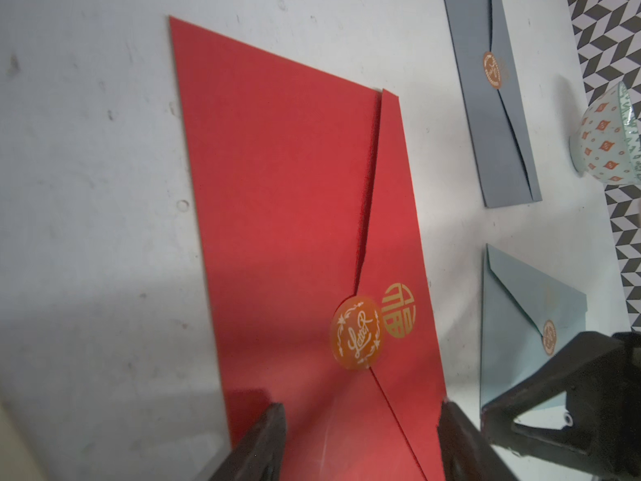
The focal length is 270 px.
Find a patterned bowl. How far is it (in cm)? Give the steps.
Pixel: (606, 154)
Edges: (596, 99), (612, 184)
Size in pixels = √((612 − 596)² + (184 − 99)²) = 86 px
Actual size ≈ 10.5 cm
Distance from the camera = focal length × actual size ÷ size in pixels = 270 × 10.5 ÷ 86 = 33.0 cm
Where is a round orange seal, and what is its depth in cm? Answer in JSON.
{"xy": [355, 328], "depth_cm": 12.7}
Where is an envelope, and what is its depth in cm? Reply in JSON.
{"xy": [306, 212], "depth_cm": 11.9}
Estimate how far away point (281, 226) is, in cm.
11.1
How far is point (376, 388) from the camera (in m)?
0.131
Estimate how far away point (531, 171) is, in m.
0.276
